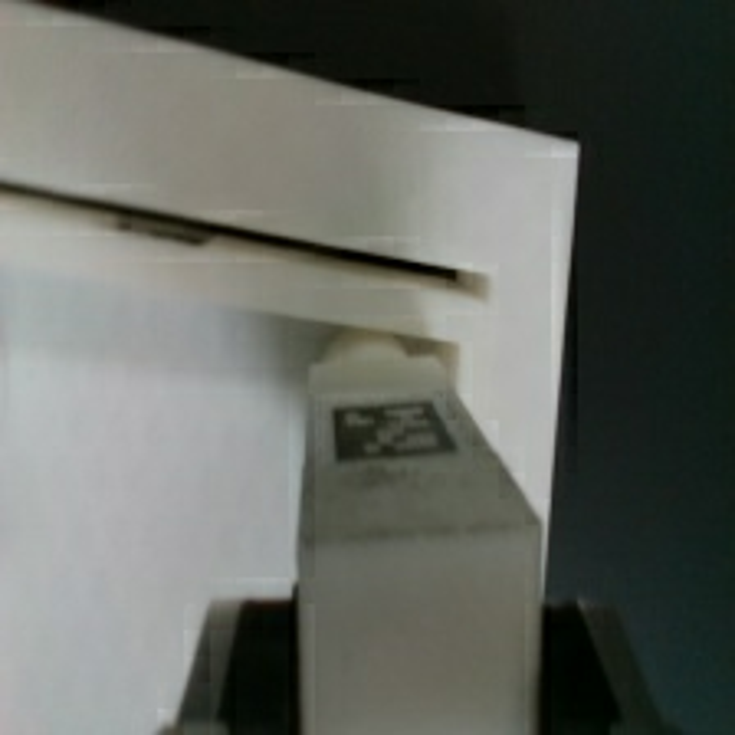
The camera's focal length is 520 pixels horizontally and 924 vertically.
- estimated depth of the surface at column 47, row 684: 15.0cm
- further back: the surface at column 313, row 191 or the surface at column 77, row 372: the surface at column 77, row 372
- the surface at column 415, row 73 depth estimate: 14.5cm
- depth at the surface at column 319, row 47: 14.1cm
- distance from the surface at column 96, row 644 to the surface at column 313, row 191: 10.0cm
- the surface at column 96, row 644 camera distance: 15.0cm
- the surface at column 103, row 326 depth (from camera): 14.1cm
